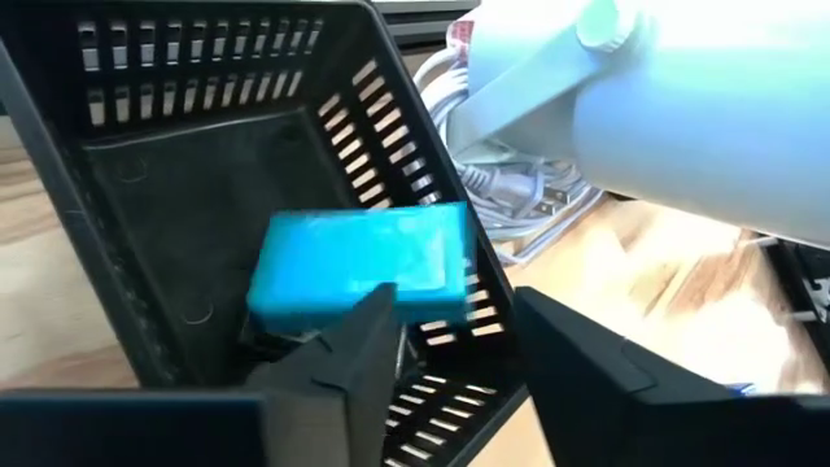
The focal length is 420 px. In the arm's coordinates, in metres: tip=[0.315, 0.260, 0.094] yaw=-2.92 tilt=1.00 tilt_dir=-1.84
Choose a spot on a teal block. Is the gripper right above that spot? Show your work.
Teal block: at (355, 258)
Spot straight below the gripper: (429, 321)
Offset right in the image ≈ -0.017 m
Offset up in the image ≈ 0.020 m
Image right, in the arm's axes = (cos(yaw), sin(yaw)) = (cos(-2.92), sin(-2.92)) = (-0.976, -0.220)
Image up, in the arm's axes = (-sin(yaw), cos(yaw)) = (0.220, -0.976)
Move = offset right * image right + offset up * image up = -0.017 * (-0.976, -0.220) + 0.020 * (0.220, -0.976) = (0.021, -0.016) m
Goal = tip + move = (0.315, 0.260) + (0.021, -0.016) = (0.336, 0.244) m
Length of the move = sqrt(0.021^2 + (-0.016)^2) = 0.026 m
Lined up (within 0.02 m)? 0.026 >= 0.02, so no
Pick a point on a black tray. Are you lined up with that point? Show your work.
Black tray: at (156, 195)
Spot straight below the gripper: (429, 321)
Offset right in the image ≈ -0.073 m
Offset up in the image ≈ 0.043 m
Image right, in the arm's axes = (cos(yaw), sin(yaw)) = (cos(-2.92), sin(-2.92)) = (-0.976, -0.220)
Image up, in the arm's axes = (-sin(yaw), cos(yaw)) = (0.220, -0.976)
Move = offset right * image right + offset up * image up = -0.073 * (-0.976, -0.220) + 0.043 * (0.220, -0.976) = (0.081, -0.026) m
Goal = tip + move = (0.315, 0.260) + (0.081, -0.026) = (0.396, 0.234) m
Length of the move = sqrt(0.081^2 + (-0.026)^2) = 0.085 m
Lined up (within 0.02 m)? 0.085 >= 0.02, so no
